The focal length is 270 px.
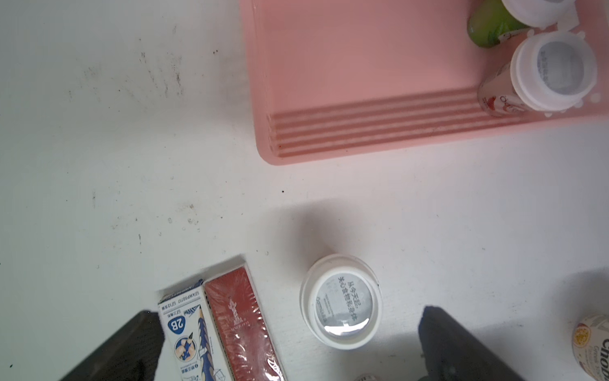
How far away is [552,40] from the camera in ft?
0.84

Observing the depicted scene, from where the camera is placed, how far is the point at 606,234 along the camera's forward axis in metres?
0.34

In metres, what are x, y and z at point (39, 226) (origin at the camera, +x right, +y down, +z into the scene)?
(-0.291, 0.036, 0.292)

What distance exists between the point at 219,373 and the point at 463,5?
480mm

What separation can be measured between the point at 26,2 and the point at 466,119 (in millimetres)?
540

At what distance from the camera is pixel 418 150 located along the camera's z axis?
0.32 metres

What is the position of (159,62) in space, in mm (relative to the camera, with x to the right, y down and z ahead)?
(-172, -141, 305)

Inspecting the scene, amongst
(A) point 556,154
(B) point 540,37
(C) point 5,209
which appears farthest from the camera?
(A) point 556,154

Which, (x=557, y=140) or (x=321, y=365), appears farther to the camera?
(x=557, y=140)

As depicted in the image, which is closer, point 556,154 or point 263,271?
point 263,271

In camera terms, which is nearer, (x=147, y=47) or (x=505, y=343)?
(x=147, y=47)

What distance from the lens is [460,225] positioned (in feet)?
1.07

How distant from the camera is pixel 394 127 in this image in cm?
32.2

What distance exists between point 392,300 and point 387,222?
79 millimetres

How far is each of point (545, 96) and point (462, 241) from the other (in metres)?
0.16

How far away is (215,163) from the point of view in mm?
307

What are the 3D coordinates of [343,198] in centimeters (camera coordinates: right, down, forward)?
(4.4, 0.8, 31.7)

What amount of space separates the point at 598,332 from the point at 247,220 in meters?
0.38

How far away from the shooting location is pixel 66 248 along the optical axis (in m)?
0.29

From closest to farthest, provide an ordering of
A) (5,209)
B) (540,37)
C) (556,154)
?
(540,37)
(5,209)
(556,154)

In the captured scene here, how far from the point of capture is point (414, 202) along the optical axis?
322mm

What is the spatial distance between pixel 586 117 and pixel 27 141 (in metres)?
0.57

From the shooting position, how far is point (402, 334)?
12.53 inches
